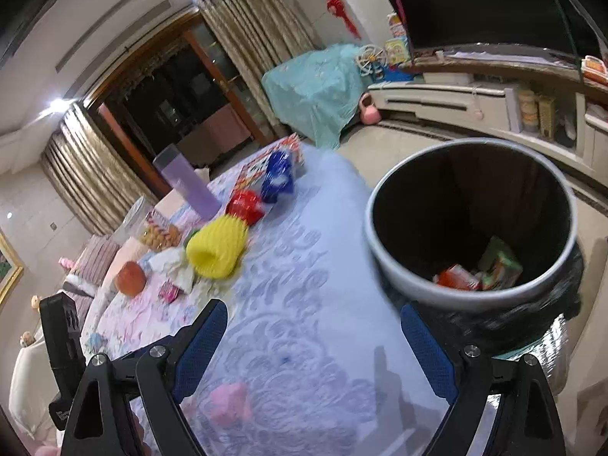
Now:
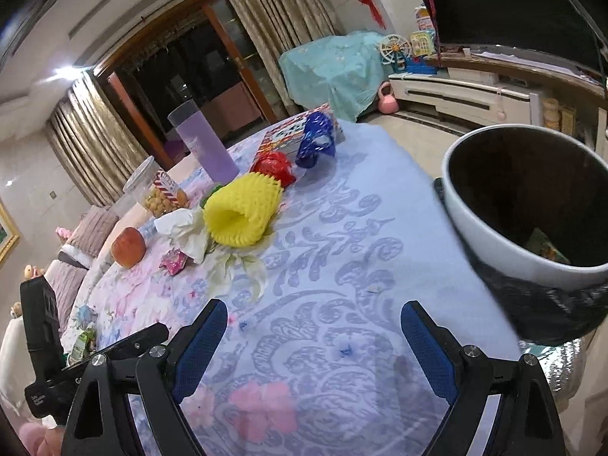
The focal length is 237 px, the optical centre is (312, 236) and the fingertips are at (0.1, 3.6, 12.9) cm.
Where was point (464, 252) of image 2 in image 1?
[378, 279]
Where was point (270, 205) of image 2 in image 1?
[236, 244]
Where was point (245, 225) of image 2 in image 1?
[217, 262]
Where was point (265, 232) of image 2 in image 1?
[235, 265]
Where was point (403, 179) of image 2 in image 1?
[343, 212]
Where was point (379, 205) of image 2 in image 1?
[319, 239]
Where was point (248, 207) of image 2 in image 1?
[218, 249]
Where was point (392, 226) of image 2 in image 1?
[325, 258]
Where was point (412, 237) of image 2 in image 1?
[338, 268]
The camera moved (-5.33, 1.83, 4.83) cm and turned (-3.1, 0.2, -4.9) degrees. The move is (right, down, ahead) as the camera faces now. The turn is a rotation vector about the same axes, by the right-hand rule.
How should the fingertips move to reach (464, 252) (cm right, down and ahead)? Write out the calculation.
In image 1: (378, 279)
Lens distortion: too large to triangulate
Depth ≈ 13.6 cm
Right of the camera ≈ 10.3 cm
Down from the camera ≈ 1.1 cm
From the fingertips = (right, down, depth) - fingertips = (10.3, 1.1, 13.6) - (0.1, 3.6, 12.9) = (10.2, -2.5, 0.7) cm
Is that point where the fingertips would close? no
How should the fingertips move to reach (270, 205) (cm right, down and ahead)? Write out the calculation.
In image 1: (236, 244)
Lens distortion: small
Corrected for the turn = (236, 244) rotated by (3.1, -0.2, 4.9) degrees = (235, 225)
Shift in x = 235 - 270 = -35 px
Pixels from centre = 235 - 312 = -77 px
Depth = (focal length * move right - pixels from centre * move ahead) / shift = (237 * (-5.33) - (-77) * 4.83) / (-35) = (-1263.21 - (-371.91)) / (-35) = -891.3 / (-35) = 25.5 cm
Right of the camera = (x - centre x) * depth / focal length = (270 - 312) * 25.5 / 237 = -4.5 cm
Down from the camera = (y - centre y) * depth / focal length = (205 - 236) * 25.5 / 237 = -3.3 cm
From the fingertips = (right, down, depth) - fingertips = (-4.5, -3.3, 25.5) - (0.1, 3.6, 12.9) = (-4.6, -6.9, 12.6) cm
Is that point where the fingertips would close? no
